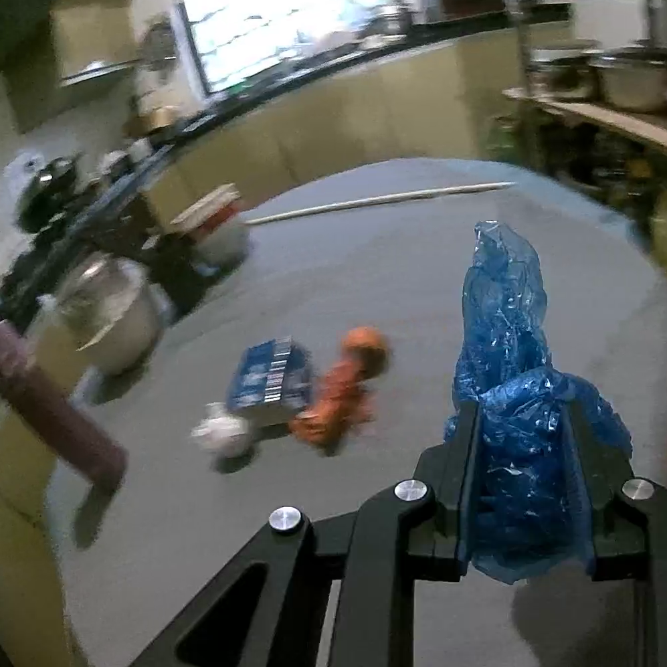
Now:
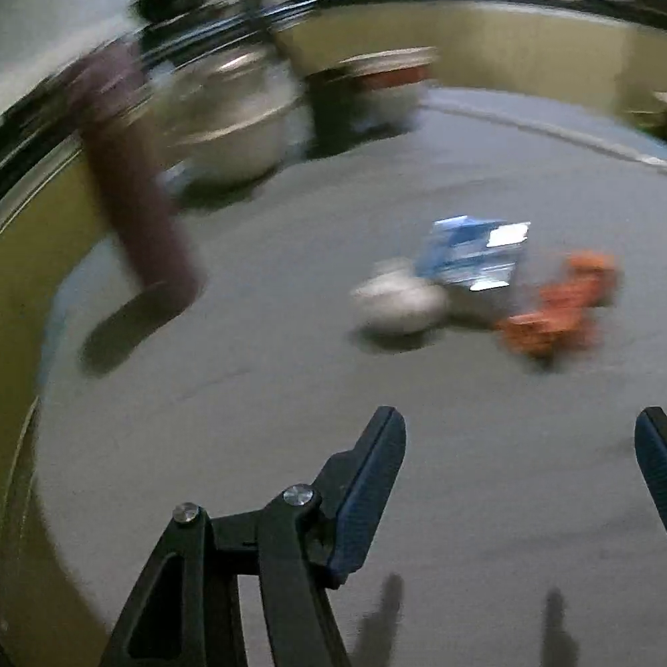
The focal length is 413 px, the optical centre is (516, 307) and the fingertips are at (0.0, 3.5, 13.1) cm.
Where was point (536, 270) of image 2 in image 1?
[324, 361]
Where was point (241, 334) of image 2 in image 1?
[156, 487]
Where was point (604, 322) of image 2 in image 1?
[380, 389]
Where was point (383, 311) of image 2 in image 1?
[213, 444]
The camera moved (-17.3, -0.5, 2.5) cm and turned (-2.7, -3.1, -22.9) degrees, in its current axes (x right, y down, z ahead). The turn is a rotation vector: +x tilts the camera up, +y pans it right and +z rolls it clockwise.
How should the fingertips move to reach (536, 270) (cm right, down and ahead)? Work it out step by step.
Match in image 1: (324, 361)
Lens distortion: too large to triangulate
Depth by eye ~ 34.2 cm
Right of the camera = (x - centre x) * depth / focal length = (536 - 516) * 34.2 / 413 = 1.7 cm
Down from the camera = (y - centre y) * depth / focal length = (270 - 307) * 34.2 / 413 = -3.1 cm
From the fingertips = (right, down, depth) - fingertips = (1.7, -3.1, 34.2) - (0.0, 3.5, 13.1) = (1.7, -6.6, 21.1) cm
Would the fingertips close on that exact spot? no
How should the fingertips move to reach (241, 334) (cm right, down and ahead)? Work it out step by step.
Match in image 1: (156, 487)
Lens distortion: too large to triangulate
Depth by eye ~ 25.8 cm
Right of the camera ~ -20.6 cm
Down from the camera ~ 2.0 cm
From the fingertips = (right, down, depth) - fingertips = (-20.6, 2.0, 25.8) - (0.0, 3.5, 13.1) = (-20.6, -1.5, 12.7) cm
Would the fingertips close on that exact spot? no
